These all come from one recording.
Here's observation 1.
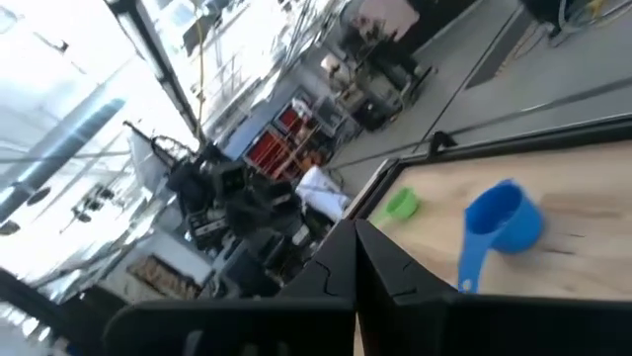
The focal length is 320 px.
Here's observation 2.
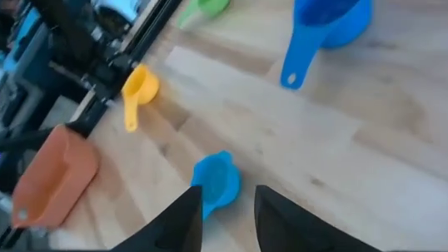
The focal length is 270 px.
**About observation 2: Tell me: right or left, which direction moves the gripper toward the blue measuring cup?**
Right

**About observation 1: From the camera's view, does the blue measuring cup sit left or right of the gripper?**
Right

